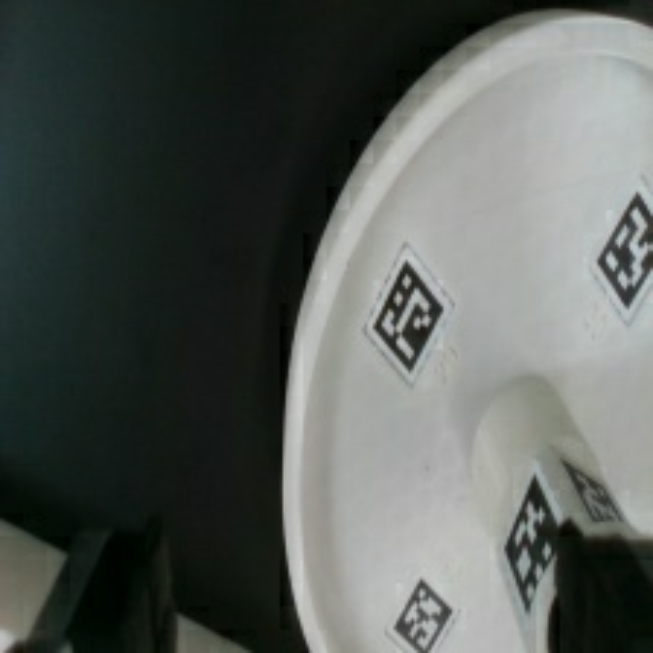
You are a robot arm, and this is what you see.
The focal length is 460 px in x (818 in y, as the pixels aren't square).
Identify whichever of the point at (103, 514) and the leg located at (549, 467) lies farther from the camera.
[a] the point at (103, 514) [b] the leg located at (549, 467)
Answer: [a]
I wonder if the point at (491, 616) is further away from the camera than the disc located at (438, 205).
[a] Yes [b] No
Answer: [a]
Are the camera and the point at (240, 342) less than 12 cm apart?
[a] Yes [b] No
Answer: [b]
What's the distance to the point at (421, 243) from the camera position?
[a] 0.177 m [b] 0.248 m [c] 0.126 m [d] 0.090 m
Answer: [a]
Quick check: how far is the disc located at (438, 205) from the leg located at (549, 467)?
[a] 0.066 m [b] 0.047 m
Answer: [a]
